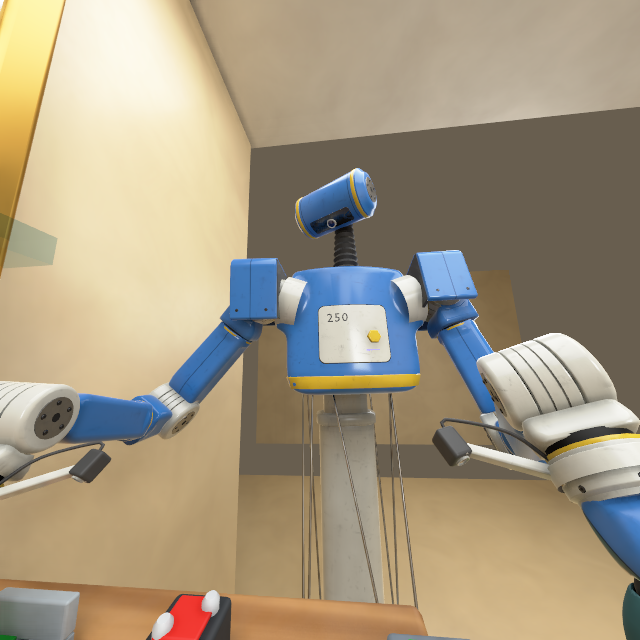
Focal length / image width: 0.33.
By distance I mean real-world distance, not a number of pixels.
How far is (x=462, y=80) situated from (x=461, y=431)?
12.422 ft

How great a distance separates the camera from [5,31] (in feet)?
1.133

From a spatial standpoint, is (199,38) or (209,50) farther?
(209,50)

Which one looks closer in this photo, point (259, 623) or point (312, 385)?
point (259, 623)

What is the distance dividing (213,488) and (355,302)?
3.123ft

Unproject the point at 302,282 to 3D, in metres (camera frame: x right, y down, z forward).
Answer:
(-0.042, -0.090, 0.580)

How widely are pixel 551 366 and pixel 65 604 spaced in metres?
0.507

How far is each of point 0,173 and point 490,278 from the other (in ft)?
15.303

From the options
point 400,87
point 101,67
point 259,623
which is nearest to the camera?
point 259,623

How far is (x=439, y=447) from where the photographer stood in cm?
20.6

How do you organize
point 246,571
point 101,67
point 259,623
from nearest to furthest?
1. point 259,623
2. point 101,67
3. point 246,571

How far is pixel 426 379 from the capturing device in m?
3.597

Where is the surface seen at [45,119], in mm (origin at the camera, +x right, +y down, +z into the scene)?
(-508, -371, 447)

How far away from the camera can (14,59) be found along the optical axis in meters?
0.353

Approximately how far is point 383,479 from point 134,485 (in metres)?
2.438

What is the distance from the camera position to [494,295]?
3725 mm

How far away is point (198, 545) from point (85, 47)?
1.421 meters

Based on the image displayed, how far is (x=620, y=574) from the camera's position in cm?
129.4

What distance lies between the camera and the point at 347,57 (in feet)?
3.624

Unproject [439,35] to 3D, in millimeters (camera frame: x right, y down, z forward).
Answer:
(514, -1224, 1038)

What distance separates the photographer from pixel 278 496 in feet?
7.057

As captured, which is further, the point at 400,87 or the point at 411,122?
the point at 411,122

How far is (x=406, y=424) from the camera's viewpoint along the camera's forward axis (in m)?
3.510
